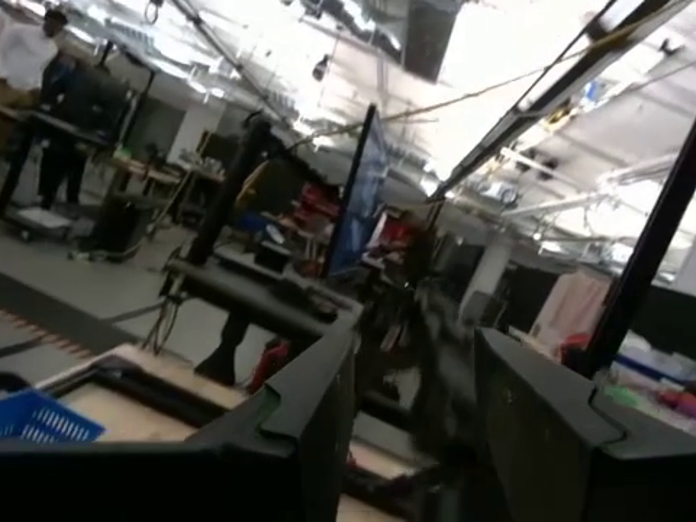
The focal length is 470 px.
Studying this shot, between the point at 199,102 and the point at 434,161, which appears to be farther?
the point at 199,102

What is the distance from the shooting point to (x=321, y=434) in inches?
2.66

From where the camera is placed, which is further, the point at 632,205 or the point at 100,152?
the point at 632,205

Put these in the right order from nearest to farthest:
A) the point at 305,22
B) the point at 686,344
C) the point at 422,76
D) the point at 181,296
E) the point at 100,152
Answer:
the point at 181,296 < the point at 686,344 < the point at 100,152 < the point at 422,76 < the point at 305,22

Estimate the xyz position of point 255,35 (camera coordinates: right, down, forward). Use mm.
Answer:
(-985, -2430, 5124)

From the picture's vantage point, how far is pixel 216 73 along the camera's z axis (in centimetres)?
532.5

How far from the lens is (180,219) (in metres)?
5.850

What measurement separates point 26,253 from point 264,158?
129.50 inches

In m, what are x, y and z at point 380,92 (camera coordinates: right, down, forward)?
(0.352, -1.790, 4.979)

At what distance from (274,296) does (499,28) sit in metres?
3.183

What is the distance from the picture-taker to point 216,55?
5257mm

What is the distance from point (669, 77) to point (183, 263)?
11.771 feet

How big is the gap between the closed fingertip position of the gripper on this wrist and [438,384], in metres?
0.224

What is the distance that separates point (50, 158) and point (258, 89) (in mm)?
2180

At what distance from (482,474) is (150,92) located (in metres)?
5.985

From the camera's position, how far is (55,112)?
3.952m

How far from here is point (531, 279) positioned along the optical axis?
5.214 meters

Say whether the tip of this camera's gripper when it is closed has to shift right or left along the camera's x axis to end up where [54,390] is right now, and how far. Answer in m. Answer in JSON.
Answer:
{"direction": "left", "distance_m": 0.431}

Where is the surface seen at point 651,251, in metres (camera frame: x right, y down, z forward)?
(0.463, -0.014, 0.687)

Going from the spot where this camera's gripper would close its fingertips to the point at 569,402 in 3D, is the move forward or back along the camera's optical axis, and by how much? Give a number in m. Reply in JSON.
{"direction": "back", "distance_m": 0.040}

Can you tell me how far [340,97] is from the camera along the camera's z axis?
5.133m

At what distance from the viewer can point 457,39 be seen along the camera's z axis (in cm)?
385.6

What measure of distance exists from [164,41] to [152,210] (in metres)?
2.004

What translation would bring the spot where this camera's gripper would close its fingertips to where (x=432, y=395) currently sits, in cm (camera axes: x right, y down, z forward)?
(4.0, 6.9, 20.0)

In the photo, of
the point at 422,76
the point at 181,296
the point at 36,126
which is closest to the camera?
the point at 181,296

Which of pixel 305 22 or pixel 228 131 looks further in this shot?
pixel 228 131

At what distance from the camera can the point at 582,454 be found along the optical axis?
60mm
